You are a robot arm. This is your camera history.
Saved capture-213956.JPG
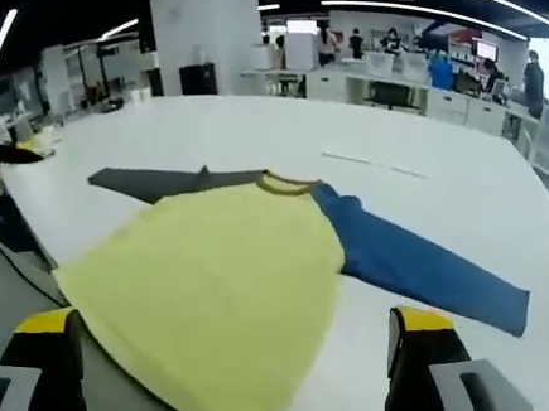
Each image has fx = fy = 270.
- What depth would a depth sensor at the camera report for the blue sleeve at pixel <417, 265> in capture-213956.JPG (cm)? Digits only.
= 33.0
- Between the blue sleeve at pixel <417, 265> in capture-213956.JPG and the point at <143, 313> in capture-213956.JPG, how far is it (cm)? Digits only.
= 36.1
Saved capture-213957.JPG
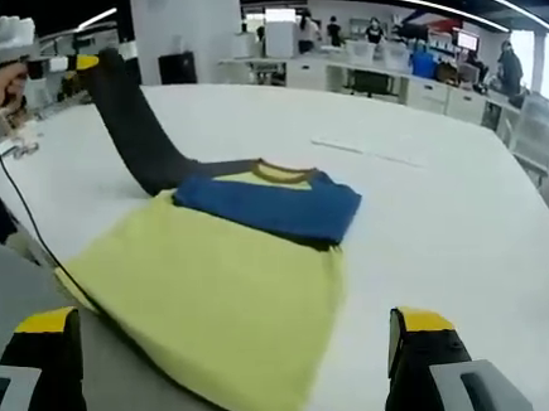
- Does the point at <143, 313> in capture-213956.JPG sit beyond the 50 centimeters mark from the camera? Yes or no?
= no
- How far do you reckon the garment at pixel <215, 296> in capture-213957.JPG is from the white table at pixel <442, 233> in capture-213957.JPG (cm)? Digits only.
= 37.4
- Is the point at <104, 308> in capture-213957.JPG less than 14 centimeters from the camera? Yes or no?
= no
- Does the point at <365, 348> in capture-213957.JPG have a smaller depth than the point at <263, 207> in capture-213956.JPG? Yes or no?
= yes
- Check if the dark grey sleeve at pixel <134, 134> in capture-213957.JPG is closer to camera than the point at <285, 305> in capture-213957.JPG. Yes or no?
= no
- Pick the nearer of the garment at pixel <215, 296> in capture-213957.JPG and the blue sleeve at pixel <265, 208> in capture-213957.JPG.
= garment
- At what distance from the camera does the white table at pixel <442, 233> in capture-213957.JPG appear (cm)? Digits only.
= 39.1
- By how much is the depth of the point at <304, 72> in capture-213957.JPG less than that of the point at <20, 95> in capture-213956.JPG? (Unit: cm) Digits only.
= 92.7
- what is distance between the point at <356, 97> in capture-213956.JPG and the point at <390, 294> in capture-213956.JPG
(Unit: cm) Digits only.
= 269.3
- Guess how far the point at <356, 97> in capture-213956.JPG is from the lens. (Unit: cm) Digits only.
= 257.4
